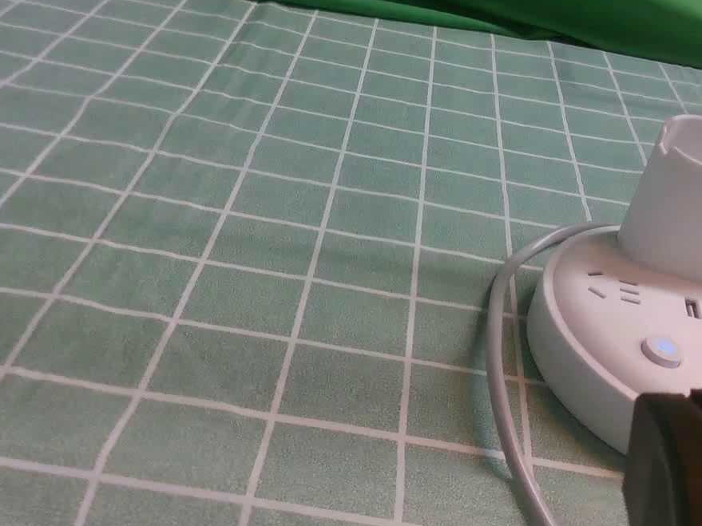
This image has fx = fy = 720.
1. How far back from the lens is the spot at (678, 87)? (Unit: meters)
0.579 m.
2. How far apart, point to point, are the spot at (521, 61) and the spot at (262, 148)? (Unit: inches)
10.3 in.
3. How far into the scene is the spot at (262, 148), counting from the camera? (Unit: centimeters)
43.9 cm.
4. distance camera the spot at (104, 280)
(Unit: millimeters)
337 mm.
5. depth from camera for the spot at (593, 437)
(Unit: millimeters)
286 mm.
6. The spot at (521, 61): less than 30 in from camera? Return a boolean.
True
